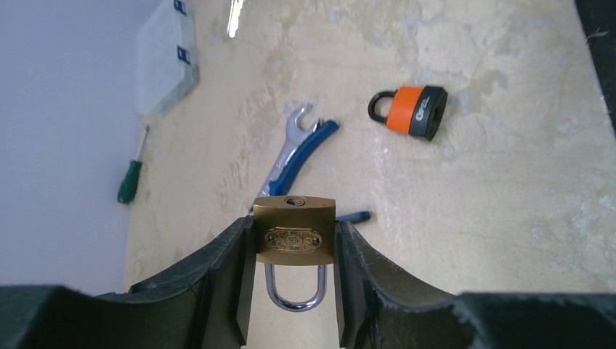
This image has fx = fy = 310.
Q: To stretch a string straight from the camera to one object, which needs the shorter string, the orange padlock seen at (413, 118) or the small silver key seen at (232, 30)?
A: the orange padlock
Q: Pushing it away from the image centre, which direction does the orange padlock seen at (413, 118) go: right or left?
A: right
Q: Would a student be correct in claiming the camera is closer to the small silver key seen at (232, 30) than to the orange padlock seen at (413, 118)?
A: no
